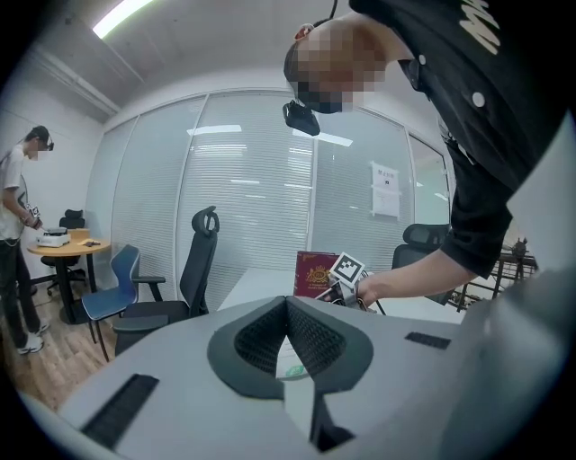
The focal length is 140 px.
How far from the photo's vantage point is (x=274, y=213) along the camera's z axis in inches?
39.08

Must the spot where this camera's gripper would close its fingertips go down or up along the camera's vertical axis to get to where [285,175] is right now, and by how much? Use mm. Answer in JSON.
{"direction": "up", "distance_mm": 464}

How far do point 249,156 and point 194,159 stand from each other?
19.23 inches

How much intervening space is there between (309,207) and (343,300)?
0.79 m

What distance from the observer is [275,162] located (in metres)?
0.98

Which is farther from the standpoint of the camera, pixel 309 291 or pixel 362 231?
pixel 362 231

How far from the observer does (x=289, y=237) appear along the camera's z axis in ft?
3.28

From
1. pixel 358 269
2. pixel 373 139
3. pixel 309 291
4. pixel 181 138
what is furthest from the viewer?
pixel 373 139

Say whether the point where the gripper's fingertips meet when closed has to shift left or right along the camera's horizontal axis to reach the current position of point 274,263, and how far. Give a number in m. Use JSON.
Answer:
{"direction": "left", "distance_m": 0.089}

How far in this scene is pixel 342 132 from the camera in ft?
3.31

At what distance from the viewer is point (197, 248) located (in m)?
0.72

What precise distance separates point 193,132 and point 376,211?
1.78m

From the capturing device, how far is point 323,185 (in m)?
1.01

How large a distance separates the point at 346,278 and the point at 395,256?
0.86 metres

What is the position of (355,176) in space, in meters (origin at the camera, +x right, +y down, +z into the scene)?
(0.589, -0.445, 1.023)

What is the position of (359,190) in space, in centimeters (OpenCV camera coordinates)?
(61.5, -32.9, 102.7)

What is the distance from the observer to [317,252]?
19.44 inches

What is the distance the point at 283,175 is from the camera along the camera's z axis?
3.247 feet

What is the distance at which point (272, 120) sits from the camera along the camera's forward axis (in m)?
0.97

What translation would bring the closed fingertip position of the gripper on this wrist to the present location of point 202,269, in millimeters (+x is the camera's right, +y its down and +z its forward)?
(-419, 143, 482)

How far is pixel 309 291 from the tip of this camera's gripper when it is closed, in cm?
42.3

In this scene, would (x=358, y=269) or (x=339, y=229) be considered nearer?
(x=358, y=269)

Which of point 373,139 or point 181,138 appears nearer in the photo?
point 181,138

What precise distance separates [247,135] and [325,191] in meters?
0.79

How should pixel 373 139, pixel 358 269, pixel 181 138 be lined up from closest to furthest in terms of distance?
pixel 358 269
pixel 181 138
pixel 373 139

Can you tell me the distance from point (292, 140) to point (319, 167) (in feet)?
1.03

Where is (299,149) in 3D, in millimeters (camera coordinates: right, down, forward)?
(108, -641, 991)
